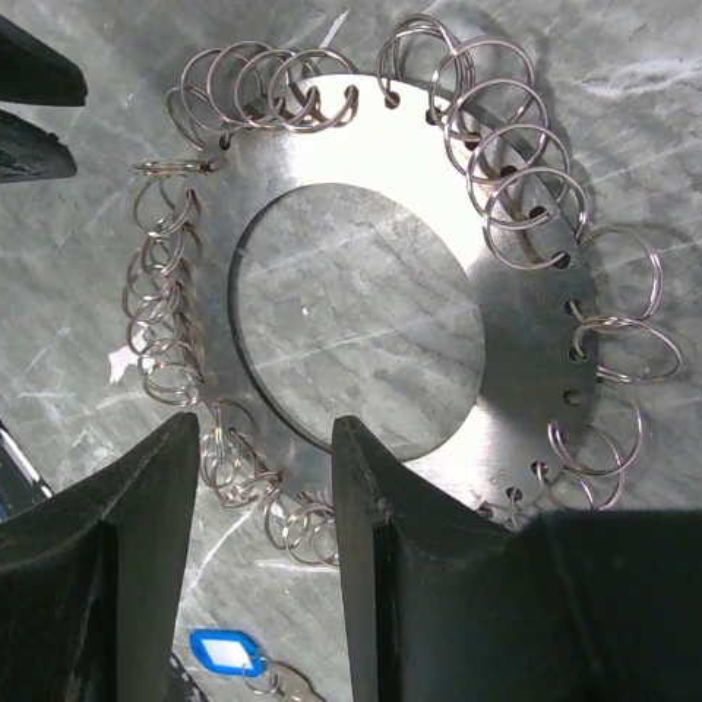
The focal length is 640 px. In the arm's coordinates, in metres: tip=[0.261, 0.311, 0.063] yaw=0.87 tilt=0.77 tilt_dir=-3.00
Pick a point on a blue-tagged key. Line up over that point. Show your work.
Blue-tagged key: at (224, 650)
Spot straight below the gripper: (373, 357)
Error right in the picture ≈ -0.068 m
Error up in the picture ≈ -0.160 m
Picture right, in the arm's axes = (cos(yaw), sin(yaw)) = (cos(0.87), sin(0.87)) = (0.645, 0.764)
Picture up, in the arm's axes = (-sin(yaw), cos(yaw)) = (-0.764, 0.645)
Move = error right × picture right + error up × picture up = -0.068 × (0.645, 0.764) + (-0.160) × (-0.764, 0.645) = (0.078, -0.155) m
Target = tip + move = (0.261, 0.311) + (0.078, -0.155) = (0.339, 0.156) m
Distance to move = √(0.078² + (-0.155)²) = 0.174 m
Lined up to begin with (within 0.02 m)? 0.174 ≥ 0.02, so no
